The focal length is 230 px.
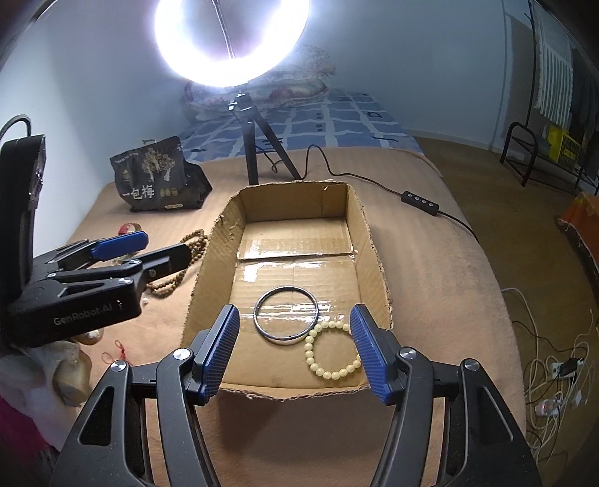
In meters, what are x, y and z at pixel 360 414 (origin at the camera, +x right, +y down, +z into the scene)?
(0.061, 0.153, 0.166)

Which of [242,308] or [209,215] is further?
[209,215]

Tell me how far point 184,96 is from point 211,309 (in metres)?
1.16

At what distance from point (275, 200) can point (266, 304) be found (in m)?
0.15

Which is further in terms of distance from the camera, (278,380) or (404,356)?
(278,380)

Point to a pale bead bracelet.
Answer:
(331, 354)

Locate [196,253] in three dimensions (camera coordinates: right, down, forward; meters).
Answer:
(-0.150, 0.007, 0.329)

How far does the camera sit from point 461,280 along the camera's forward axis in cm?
24.6

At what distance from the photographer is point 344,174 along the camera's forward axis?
1.439 ft

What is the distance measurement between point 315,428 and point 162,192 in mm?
465

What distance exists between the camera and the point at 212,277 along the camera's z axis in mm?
241

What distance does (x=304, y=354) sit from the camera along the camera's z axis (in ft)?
0.68

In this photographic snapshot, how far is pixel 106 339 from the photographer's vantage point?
236mm

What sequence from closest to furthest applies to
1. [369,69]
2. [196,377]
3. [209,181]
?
[196,377] < [209,181] < [369,69]

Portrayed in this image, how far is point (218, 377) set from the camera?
79 millimetres

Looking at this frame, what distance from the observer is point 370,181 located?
41.4 centimetres

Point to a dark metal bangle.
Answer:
(286, 312)

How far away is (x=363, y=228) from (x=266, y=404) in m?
0.21

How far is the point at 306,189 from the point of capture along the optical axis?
1.048 ft
